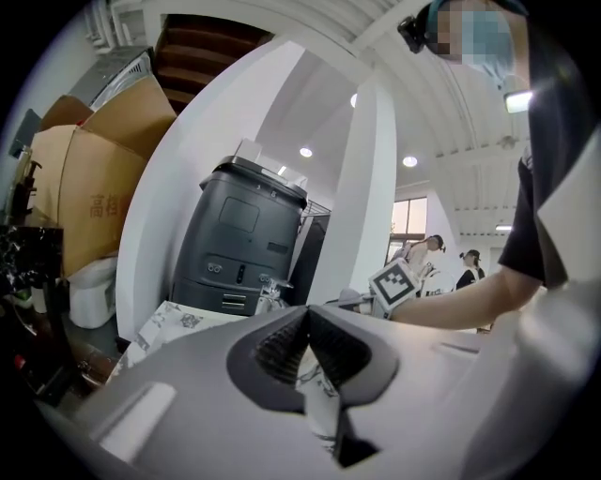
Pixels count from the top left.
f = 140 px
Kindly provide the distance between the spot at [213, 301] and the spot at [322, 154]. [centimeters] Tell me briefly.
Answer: The 3D distance between the spot at [213, 301] and the spot at [322, 154] comes to 587 centimeters.
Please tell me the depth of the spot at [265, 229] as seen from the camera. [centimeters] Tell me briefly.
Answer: The camera is separated from the spot at [265, 229] by 65 centimeters.
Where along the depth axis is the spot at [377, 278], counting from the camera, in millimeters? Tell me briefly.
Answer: From the viewpoint of this photo, the spot at [377, 278] is 217 millimeters away.
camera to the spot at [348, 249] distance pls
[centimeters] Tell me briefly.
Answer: In camera coordinates, the spot at [348, 249] has a depth of 56 centimeters.
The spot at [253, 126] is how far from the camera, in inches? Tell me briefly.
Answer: The distance from the camera to the spot at [253, 126] is 68 inches.
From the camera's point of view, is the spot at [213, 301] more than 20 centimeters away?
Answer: Yep.
